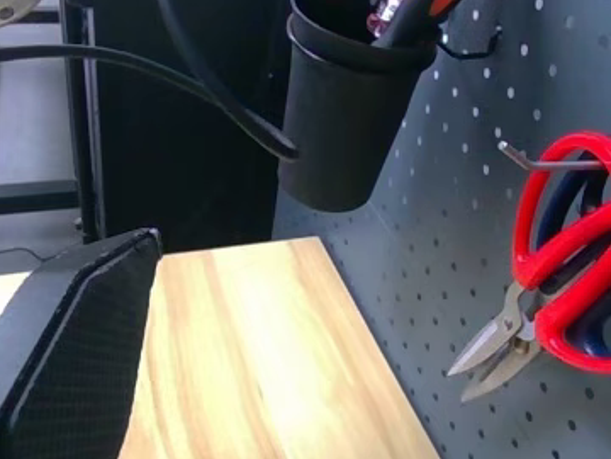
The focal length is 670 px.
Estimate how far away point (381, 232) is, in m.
0.498
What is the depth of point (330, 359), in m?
0.509
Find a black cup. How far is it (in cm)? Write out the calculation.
Pixel: (348, 97)
Endpoints: (289, 93), (409, 101)
Size in pixels = √((409 − 289)² + (101 − 93)²) = 120 px
Physical size ≈ 6.2 cm
Depth = focal length × physical size / size in pixels = 670 × 6.2 / 120 = 34.6 cm
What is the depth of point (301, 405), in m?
0.470
